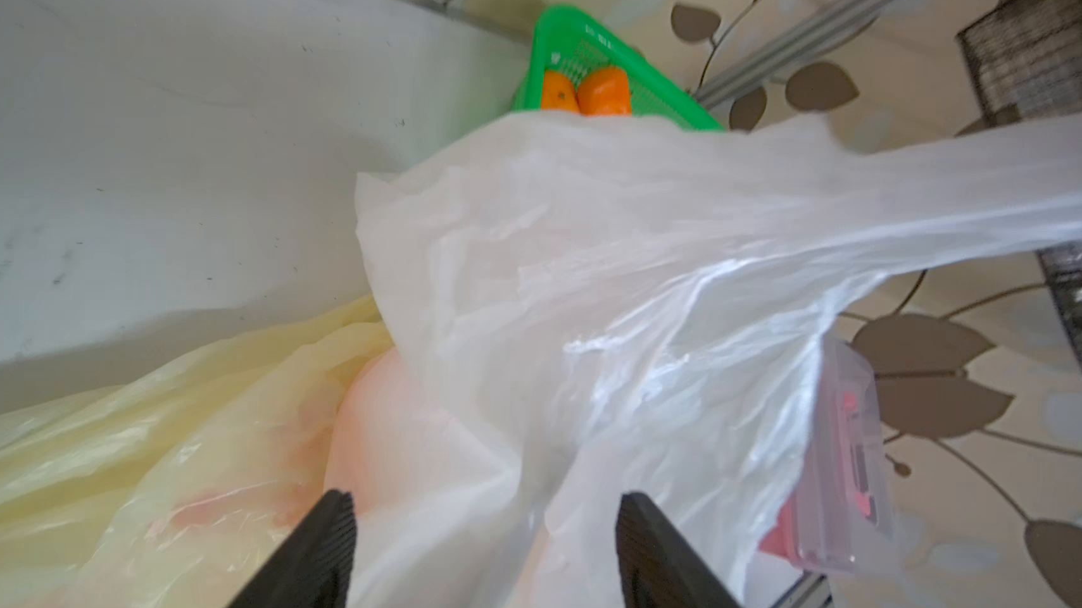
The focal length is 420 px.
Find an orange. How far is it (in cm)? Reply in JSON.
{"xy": [606, 86], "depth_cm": 45.2}
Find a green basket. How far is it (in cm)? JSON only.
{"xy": [576, 46], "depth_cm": 46.0}
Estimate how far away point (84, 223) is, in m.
0.264
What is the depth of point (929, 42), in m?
0.549
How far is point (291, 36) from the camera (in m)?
0.366
